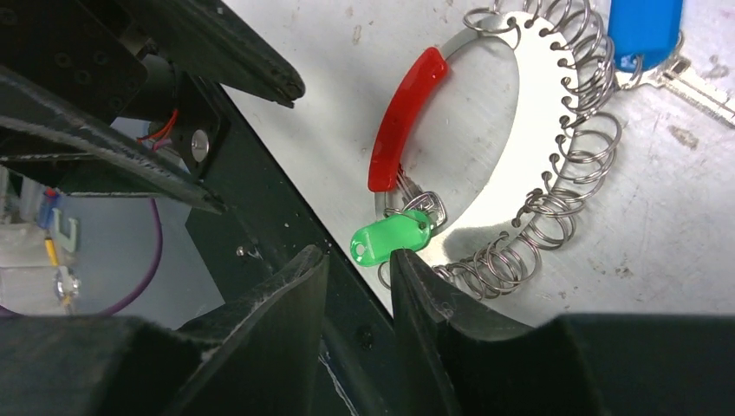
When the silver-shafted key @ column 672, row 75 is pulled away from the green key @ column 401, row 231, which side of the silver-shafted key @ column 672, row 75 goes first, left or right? right
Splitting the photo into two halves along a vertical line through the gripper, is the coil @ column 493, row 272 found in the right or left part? right
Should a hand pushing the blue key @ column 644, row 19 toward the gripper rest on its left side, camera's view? no
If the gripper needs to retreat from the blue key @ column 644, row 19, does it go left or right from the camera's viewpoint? left
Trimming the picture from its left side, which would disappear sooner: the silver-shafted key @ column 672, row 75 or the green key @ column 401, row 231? the green key
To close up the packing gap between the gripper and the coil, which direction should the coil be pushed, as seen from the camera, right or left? left
